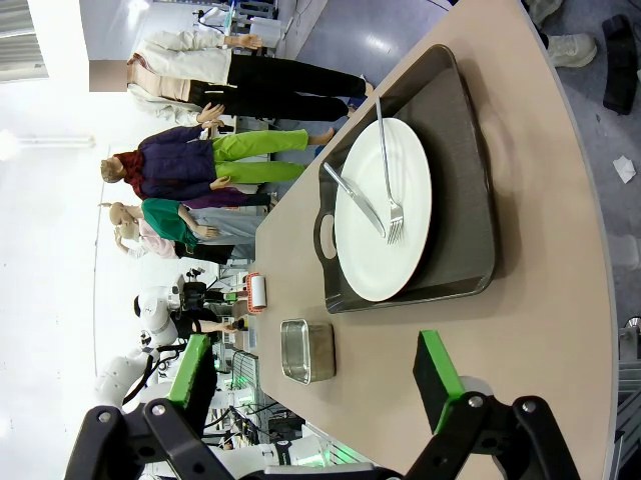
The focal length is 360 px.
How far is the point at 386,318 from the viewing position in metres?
0.516

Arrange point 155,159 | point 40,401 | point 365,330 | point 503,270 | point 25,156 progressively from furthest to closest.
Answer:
point 25,156 → point 40,401 → point 155,159 → point 365,330 → point 503,270

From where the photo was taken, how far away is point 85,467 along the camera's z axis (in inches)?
2.68

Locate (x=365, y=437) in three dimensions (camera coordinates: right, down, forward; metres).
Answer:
(0.073, 0.319, 0.545)

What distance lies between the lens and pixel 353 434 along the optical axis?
585 millimetres

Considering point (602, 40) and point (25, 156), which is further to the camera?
point (25, 156)

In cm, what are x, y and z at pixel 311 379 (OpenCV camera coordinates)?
(-1.7, 24.4, 63.4)

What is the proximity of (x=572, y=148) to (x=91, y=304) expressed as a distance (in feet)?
14.863

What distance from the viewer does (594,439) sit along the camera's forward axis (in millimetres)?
204

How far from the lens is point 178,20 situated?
3361mm

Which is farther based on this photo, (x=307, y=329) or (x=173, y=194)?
(x=173, y=194)

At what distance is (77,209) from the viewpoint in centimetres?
380.2

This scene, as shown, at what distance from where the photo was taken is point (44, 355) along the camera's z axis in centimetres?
324.9

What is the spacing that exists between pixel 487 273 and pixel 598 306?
4.45 inches

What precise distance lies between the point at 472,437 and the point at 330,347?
0.593 metres

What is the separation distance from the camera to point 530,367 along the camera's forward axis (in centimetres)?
28.3

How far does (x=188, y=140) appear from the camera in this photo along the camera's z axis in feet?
7.796

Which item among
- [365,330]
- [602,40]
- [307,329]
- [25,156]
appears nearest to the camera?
[365,330]

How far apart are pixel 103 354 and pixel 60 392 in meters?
0.776

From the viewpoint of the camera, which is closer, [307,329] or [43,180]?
[307,329]

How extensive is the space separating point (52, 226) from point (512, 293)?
15.762ft

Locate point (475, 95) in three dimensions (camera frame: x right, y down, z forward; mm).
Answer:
(173, -169, 359)

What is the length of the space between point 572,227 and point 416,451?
0.347m
